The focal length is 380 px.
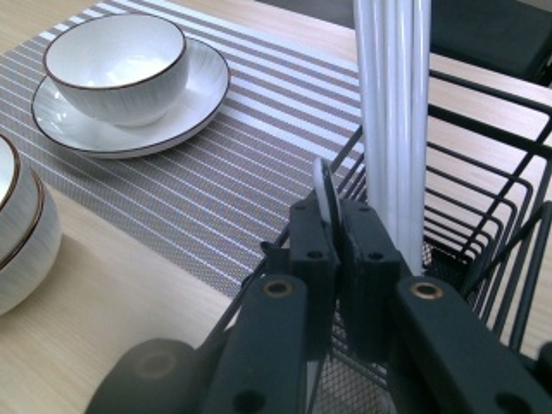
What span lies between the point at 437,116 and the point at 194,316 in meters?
0.196

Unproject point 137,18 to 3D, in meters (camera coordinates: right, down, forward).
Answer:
(-0.129, -0.177, 0.355)

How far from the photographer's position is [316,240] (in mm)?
86

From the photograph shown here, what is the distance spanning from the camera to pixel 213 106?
0.357 m

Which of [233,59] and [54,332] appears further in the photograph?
[233,59]

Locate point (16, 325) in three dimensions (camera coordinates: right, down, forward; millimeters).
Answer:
(-174, 79, 259)

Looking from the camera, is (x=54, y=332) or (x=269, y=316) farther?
(x=54, y=332)

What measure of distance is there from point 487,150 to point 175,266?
0.294m

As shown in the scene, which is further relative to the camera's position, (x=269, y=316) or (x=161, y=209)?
(x=161, y=209)

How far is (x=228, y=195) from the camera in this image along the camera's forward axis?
1.043 ft

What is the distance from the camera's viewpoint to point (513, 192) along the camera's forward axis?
310 millimetres

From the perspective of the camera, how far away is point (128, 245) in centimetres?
29.3

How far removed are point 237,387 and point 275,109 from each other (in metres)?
0.355

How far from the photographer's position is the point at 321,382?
0.752ft

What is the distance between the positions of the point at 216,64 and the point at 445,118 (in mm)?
274

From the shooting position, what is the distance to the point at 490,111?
1.219ft

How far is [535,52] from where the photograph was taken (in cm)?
82.2
